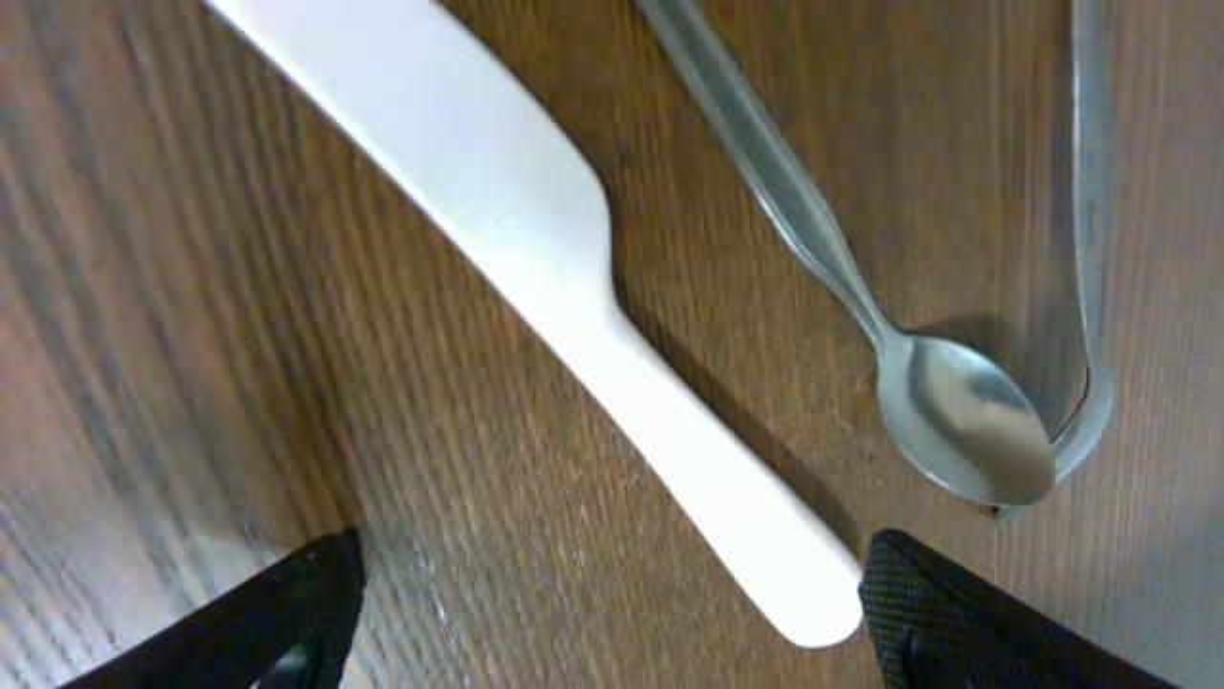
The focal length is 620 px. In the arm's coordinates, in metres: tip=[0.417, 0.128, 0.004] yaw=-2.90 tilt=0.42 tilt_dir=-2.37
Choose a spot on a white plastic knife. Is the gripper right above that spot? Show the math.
White plastic knife: at (553, 247)
Going straight down, the gripper lands at: (573, 512)
Offset right in the image ≈ -0.004 m
Offset up in the image ≈ 0.047 m
Image right, in the arm's axes = (cos(yaw), sin(yaw)) = (cos(-2.90), sin(-2.90)) = (-0.971, -0.239)
Image up, in the arm's axes = (-sin(yaw), cos(yaw)) = (0.239, -0.971)
Move = offset right · image right + offset up · image up = -0.004 · (-0.971, -0.239) + 0.047 · (0.239, -0.971) = (0.015, -0.045) m
New position = tip + move = (0.417, 0.128) + (0.015, -0.045) = (0.432, 0.083) m
Distance to move = √(0.015² + (-0.045)²) = 0.047 m
Lined up (within 0.02 m)? 0.047 ≥ 0.02, so no
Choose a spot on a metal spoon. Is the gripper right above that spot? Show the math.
Metal spoon: at (968, 412)
Going straight down, the gripper lands at: (573, 512)
Offset right in the image ≈ 0.084 m
Offset up in the image ≈ 0.011 m
Image right, in the arm's axes = (cos(yaw), sin(yaw)) = (cos(-2.90), sin(-2.90)) = (-0.971, -0.239)
Image up, in the arm's axes = (-sin(yaw), cos(yaw)) = (0.239, -0.971)
Move = offset right · image right + offset up · image up = 0.084 · (-0.971, -0.239) + 0.011 · (0.239, -0.971) = (-0.079, -0.031) m
New position = tip + move = (0.417, 0.128) + (-0.079, -0.031) = (0.338, 0.097) m
Distance to move = √((-0.079)² + (-0.031)²) = 0.085 m
Lined up (within 0.02 m)? 0.085 ≥ 0.02, so no
